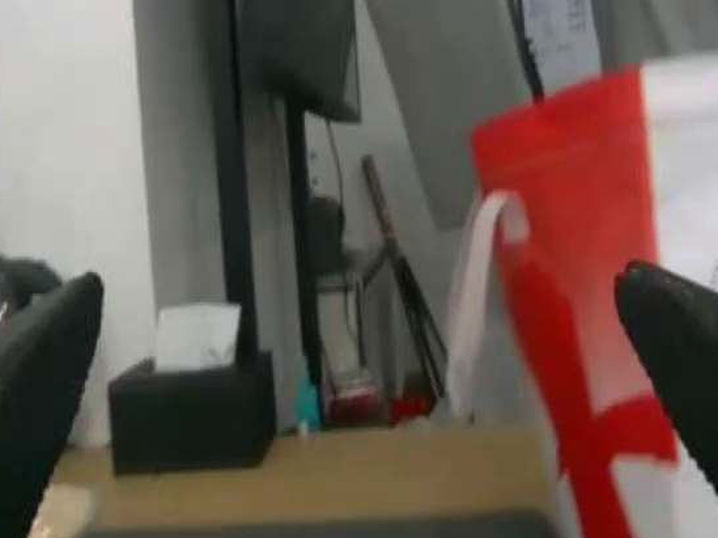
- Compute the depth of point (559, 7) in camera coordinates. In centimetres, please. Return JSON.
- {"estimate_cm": 256}
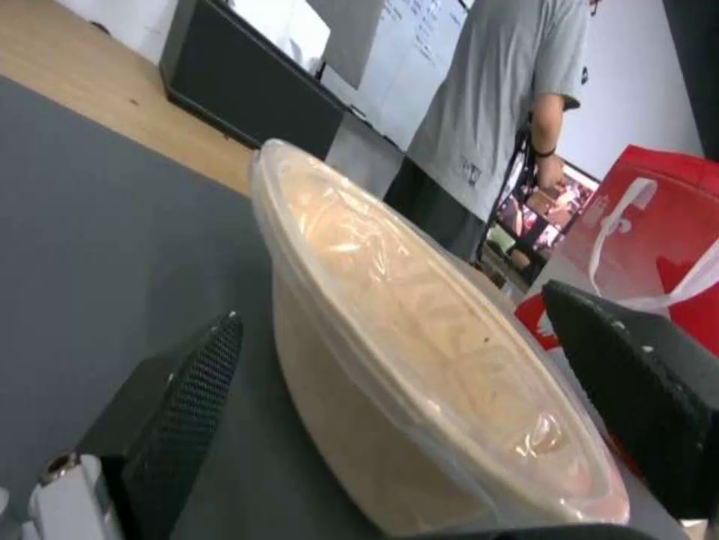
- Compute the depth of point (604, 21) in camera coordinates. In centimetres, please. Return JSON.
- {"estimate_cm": 343}
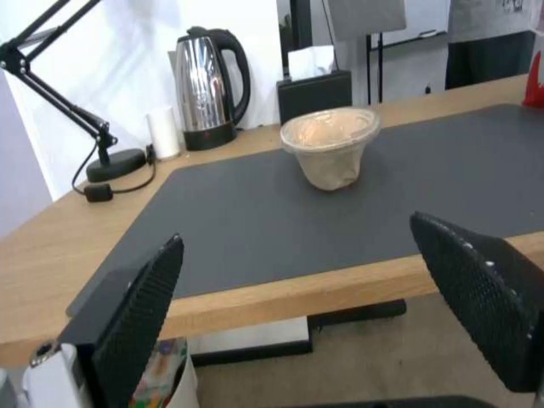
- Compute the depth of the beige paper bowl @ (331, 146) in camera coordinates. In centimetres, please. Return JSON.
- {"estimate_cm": 34}
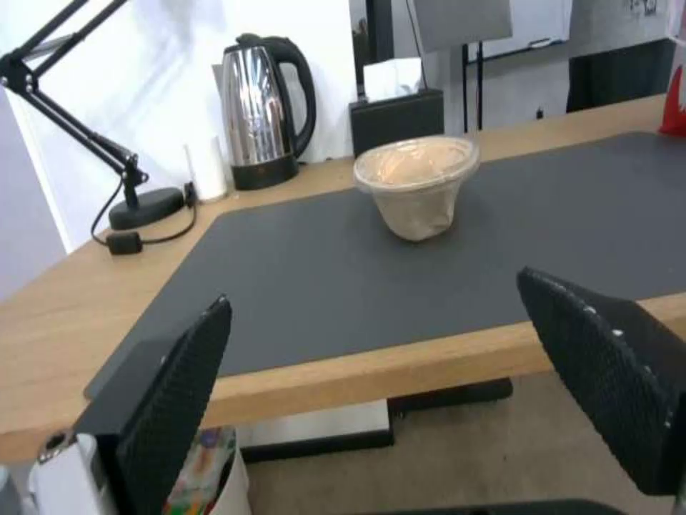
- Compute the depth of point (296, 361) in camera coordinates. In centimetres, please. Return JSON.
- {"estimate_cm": 28}
